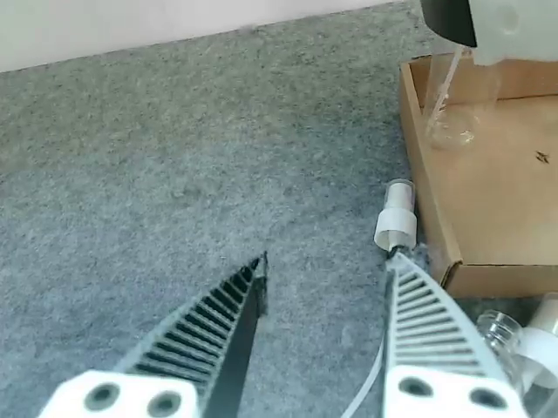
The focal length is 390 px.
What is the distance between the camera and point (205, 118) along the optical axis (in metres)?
0.322

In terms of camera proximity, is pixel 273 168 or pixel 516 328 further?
pixel 273 168

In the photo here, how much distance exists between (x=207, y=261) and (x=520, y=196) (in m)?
0.194

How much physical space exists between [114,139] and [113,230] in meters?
0.091

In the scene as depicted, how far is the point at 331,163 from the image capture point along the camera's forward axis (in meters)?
0.276

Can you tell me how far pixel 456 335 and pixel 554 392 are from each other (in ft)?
0.459

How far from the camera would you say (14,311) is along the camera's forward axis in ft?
0.814

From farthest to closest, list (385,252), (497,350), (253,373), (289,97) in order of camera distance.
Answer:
(289,97)
(385,252)
(253,373)
(497,350)

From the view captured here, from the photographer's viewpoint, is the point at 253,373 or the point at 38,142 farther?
the point at 38,142

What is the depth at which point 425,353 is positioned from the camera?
0.270ft

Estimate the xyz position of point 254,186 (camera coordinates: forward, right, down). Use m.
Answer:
(0.275, -0.017, -0.015)

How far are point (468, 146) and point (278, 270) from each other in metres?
0.152

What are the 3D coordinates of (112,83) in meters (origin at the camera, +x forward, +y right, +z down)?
(0.369, -0.155, -0.117)

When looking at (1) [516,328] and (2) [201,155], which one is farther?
(2) [201,155]

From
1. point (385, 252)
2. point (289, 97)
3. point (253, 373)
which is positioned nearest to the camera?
point (253, 373)

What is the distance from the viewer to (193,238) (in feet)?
0.846

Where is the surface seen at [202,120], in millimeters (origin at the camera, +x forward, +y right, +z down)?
(322, -62, -72)

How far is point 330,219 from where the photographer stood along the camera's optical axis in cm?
25.0

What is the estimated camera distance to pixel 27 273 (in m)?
0.263

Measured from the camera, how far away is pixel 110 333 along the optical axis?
23.0 cm

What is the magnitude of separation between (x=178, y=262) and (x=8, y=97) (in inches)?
10.99

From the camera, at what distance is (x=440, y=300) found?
98 mm

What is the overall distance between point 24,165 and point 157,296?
0.601ft
